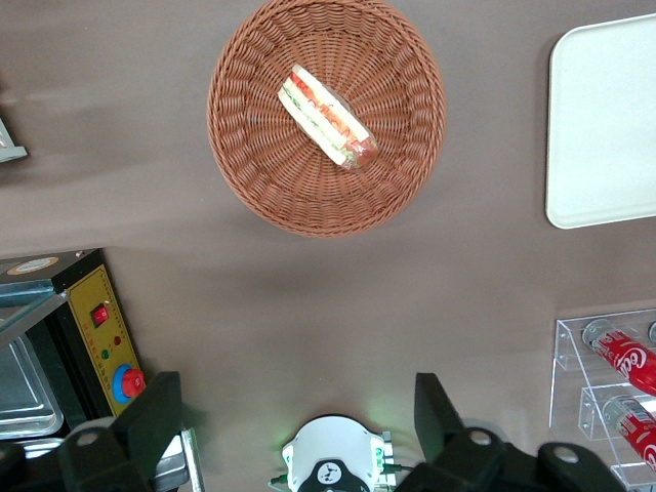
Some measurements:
[request] Which of point [434, 475] or point [183, 82] is the shorter distance from the camera? Reply in plain English.
[reply] Looks like point [434, 475].
[request] Which is farther from the spot the photo was taken from, point [604, 208] or point [580, 356]? Reply in plain English.
[reply] Looks like point [580, 356].
[request] Please report the distance between the lens and point [366, 111]. (in metres) Reply in plain English.
[reply] 0.518 metres, roughly.
